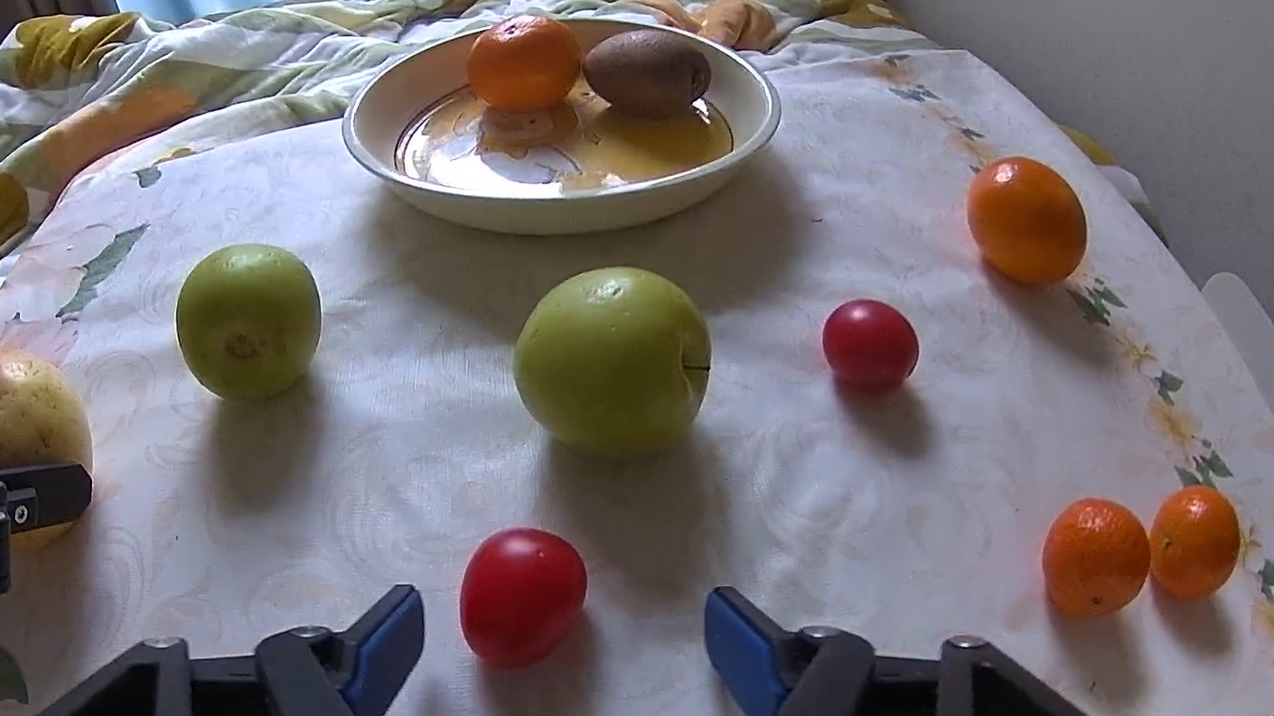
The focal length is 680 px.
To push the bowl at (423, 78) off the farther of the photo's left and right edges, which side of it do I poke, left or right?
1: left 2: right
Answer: 1: left
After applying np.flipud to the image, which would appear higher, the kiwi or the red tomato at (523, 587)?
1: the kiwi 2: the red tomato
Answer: 2: the red tomato
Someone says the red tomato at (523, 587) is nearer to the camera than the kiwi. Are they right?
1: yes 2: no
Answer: 1: yes
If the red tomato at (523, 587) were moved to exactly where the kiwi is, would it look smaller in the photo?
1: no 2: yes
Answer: 2: yes
